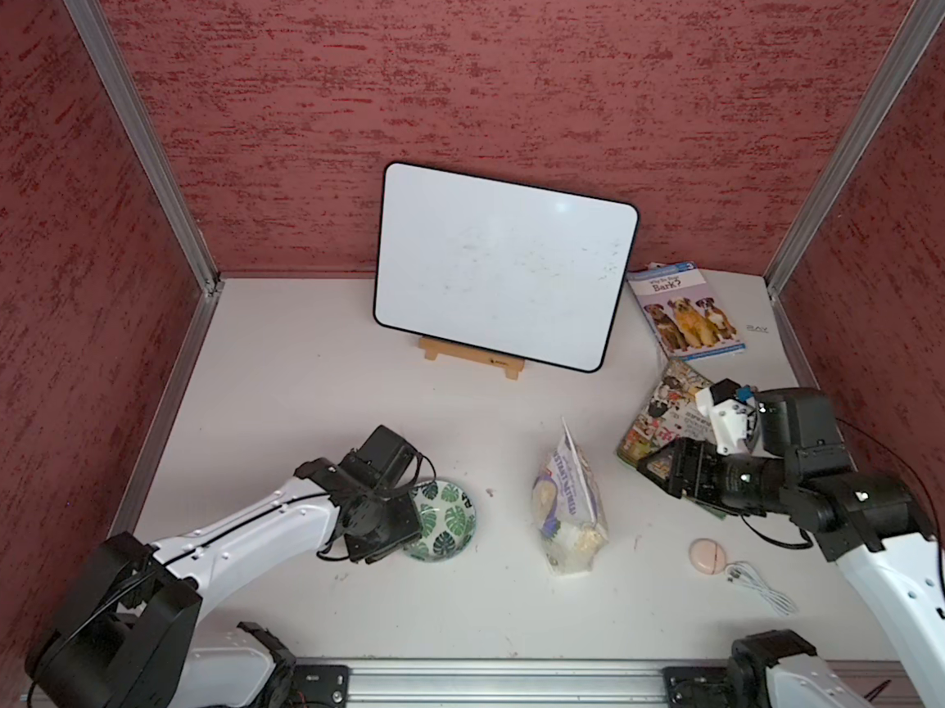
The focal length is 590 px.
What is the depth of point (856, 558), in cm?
48.6
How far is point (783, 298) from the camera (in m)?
1.27
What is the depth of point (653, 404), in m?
1.02
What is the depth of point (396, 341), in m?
1.09
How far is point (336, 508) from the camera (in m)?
0.60
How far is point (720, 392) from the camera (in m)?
0.70
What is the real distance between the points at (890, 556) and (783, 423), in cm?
14.3
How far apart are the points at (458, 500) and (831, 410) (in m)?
0.51
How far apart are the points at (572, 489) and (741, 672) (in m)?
0.27
